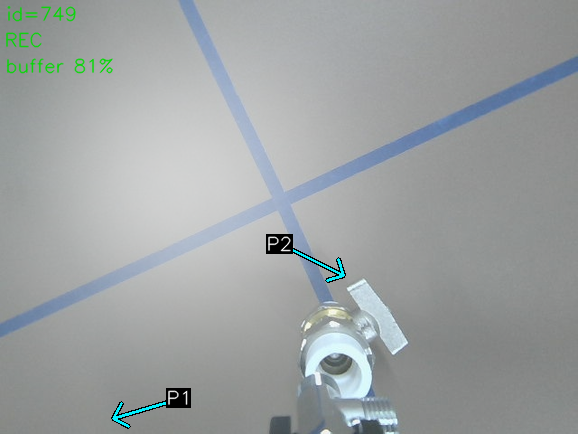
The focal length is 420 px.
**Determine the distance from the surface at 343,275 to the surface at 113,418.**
208 mm.

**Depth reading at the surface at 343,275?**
302 mm.

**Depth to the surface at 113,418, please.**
318 mm.

